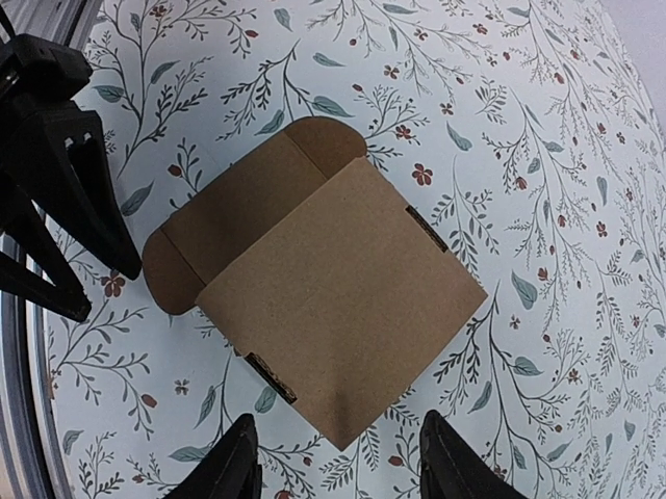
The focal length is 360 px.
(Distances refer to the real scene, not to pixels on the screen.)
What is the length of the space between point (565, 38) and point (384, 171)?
34.0cm

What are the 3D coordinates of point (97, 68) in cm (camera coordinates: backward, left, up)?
(-22.3, 19.8, 15.0)

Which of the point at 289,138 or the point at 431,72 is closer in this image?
the point at 289,138

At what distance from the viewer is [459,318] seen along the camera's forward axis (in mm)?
171

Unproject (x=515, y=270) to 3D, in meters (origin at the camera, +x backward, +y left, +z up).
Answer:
(-0.251, -0.140, -0.018)

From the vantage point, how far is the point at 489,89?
28.1 centimetres

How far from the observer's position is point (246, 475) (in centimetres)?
8.0

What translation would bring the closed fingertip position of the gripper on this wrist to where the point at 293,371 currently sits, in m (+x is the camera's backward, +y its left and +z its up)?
(-0.060, 0.020, -0.003)

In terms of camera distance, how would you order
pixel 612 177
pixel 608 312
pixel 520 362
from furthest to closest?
pixel 612 177 > pixel 608 312 > pixel 520 362

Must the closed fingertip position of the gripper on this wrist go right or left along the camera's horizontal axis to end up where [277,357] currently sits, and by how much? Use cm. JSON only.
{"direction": "left", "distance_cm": 2.7}

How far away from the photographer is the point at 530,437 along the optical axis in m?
0.23

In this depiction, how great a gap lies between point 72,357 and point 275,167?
19.2 centimetres

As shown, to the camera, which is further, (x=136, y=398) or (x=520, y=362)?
(x=520, y=362)

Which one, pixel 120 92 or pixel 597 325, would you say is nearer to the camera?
pixel 120 92

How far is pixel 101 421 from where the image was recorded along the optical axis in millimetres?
182

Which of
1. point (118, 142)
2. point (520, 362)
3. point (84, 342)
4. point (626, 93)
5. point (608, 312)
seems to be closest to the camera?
point (84, 342)

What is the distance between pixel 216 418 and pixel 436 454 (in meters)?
0.17

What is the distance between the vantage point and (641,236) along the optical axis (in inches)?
11.45

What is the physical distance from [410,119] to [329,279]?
6.31 inches

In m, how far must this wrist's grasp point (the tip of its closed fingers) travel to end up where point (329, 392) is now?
0.06

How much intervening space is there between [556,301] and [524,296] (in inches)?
1.44

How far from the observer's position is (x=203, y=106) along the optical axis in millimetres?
232

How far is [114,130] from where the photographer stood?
8.58 inches

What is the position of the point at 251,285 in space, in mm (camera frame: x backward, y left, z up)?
(-157, 38, -17)

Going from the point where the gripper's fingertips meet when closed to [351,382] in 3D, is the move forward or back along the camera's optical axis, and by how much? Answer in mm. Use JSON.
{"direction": "forward", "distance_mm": 64}

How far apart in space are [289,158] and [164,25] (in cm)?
17.6

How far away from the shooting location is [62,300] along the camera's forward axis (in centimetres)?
12.5
